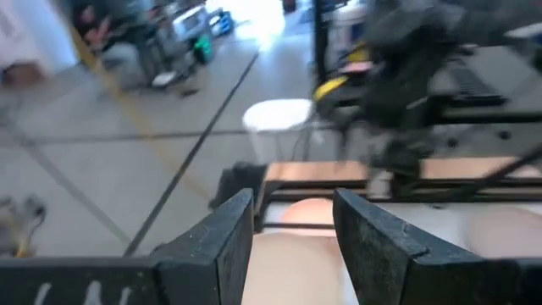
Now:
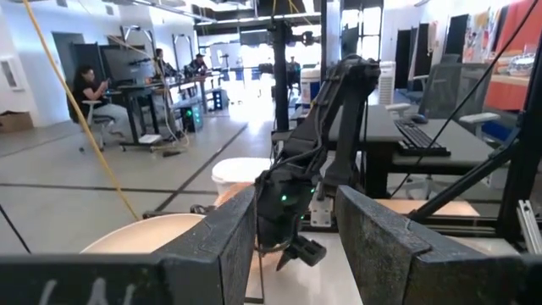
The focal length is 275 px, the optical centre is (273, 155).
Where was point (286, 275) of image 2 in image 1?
hidden
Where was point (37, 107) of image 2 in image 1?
[41, 55]
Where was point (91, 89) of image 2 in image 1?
[93, 30]
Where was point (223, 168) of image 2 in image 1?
[255, 115]
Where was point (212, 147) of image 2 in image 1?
[228, 81]
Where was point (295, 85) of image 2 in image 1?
[331, 33]
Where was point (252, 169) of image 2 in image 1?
[285, 114]
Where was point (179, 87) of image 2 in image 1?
[183, 16]
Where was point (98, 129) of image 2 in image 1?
[111, 75]
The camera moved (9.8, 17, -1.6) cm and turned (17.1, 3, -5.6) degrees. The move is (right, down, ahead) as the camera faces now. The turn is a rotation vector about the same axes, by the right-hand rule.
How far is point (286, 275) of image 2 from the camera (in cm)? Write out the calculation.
Same point in image 1: hidden, so can't triangulate
Estimated depth: about 55.0 cm
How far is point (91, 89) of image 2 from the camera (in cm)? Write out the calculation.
Same point in image 1: (93, 30)
Lens distortion: small
Without the rotation = (93, 30) rotated by (-17.1, -3, 5.6) degrees = (98, 101)
Disparity in y = 101 - 89 = 12 px
Pixels from centre = 101 - 155 = -54 px
Depth = (focal length * move down - pixels from centre * move ahead) / disparity = (275 * 17 - (-54) * (-1.6)) / 12 = (4675 - 86.4) / 12 = 4588.6 / 12 = 382.4 cm
